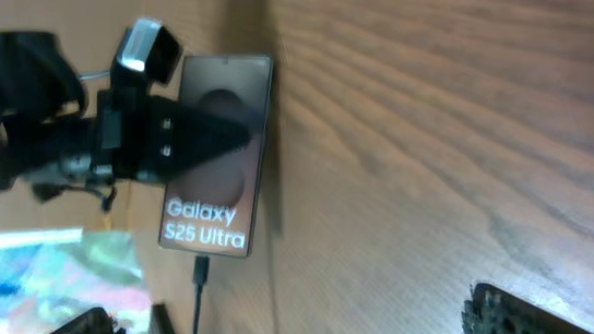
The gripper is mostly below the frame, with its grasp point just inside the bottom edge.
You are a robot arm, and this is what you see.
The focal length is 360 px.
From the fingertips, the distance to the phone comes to eight inches.
